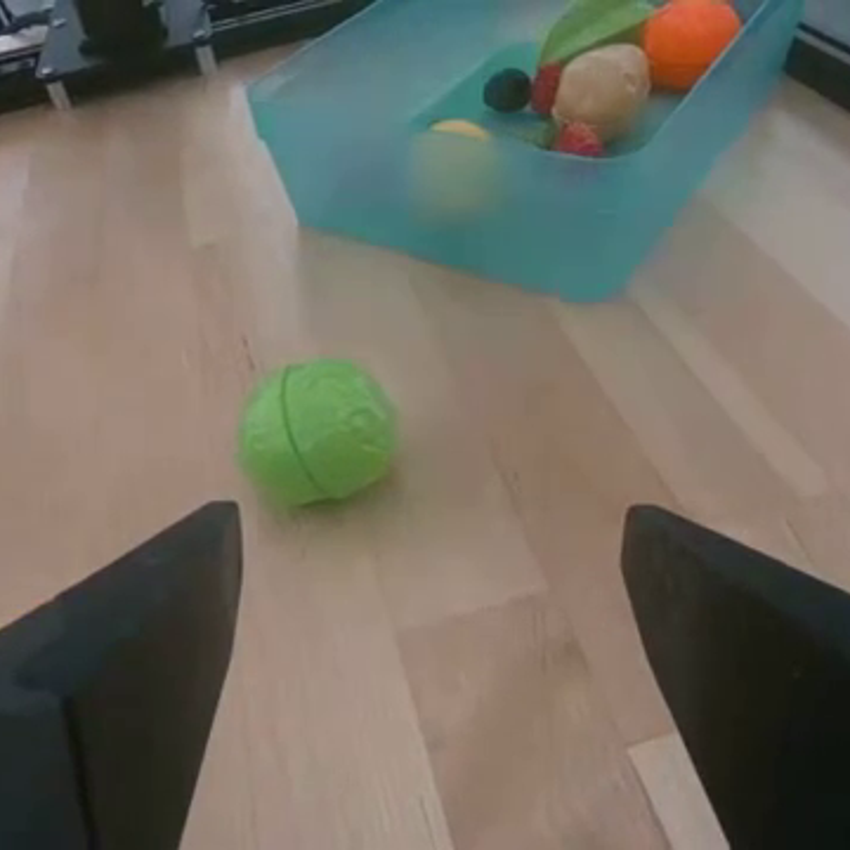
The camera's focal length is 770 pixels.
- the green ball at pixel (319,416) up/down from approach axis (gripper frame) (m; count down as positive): +0.03
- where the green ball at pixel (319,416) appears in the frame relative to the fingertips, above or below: above
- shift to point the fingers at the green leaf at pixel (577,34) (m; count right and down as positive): (+0.10, -0.10)
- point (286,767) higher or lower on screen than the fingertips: lower
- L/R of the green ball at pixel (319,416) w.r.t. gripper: left
